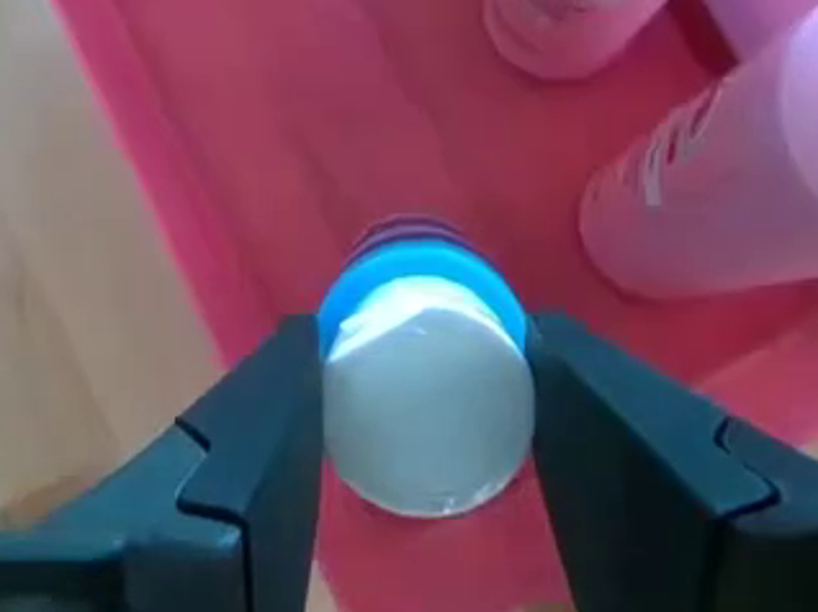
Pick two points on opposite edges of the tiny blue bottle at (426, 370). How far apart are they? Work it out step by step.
Actual span ~ 3.8 cm
Edges: (418, 238), (436, 518)
Apparent span = sqrt((436 - 418)**2 + (518 - 238)**2) = 281 px
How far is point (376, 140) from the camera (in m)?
0.277
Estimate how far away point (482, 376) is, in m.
0.098
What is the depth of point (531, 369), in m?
0.096
